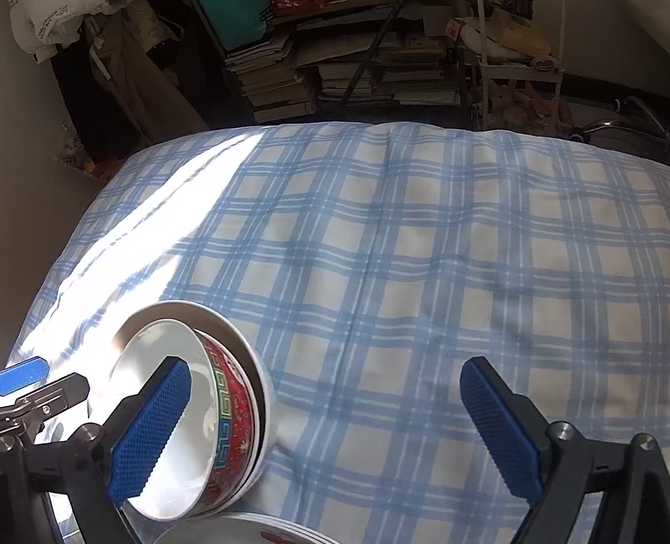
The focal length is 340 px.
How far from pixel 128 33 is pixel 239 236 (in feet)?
3.043

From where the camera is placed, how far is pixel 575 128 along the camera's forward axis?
74.6 centimetres

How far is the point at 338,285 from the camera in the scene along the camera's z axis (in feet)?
0.800

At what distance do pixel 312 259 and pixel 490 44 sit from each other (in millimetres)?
639

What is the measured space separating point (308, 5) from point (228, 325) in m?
0.858

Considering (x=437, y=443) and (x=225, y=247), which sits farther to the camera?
(x=225, y=247)

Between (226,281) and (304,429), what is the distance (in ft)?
0.449

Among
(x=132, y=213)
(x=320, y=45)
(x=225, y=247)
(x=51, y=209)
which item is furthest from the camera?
(x=51, y=209)

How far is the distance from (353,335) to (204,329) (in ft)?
0.312

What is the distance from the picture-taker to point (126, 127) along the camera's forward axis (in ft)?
2.832

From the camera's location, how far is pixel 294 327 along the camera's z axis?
23.5cm

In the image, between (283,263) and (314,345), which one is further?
(283,263)

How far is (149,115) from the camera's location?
2.907 feet

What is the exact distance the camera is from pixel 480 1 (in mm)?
449

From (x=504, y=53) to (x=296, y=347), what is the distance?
701mm

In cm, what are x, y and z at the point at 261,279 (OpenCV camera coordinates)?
(-5.8, 0.6, 26.3)

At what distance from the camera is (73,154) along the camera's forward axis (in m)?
0.827

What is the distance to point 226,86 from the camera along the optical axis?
93.0 cm

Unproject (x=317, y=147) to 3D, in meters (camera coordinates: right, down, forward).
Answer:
(-0.017, -0.128, 0.334)

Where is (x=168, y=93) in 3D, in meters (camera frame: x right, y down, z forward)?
(-0.512, -0.550, 0.853)

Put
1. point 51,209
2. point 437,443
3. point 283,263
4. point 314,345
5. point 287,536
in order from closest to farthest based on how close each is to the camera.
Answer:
1. point 287,536
2. point 437,443
3. point 314,345
4. point 283,263
5. point 51,209

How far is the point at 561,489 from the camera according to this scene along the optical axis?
0.046 m

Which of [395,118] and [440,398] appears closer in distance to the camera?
[440,398]
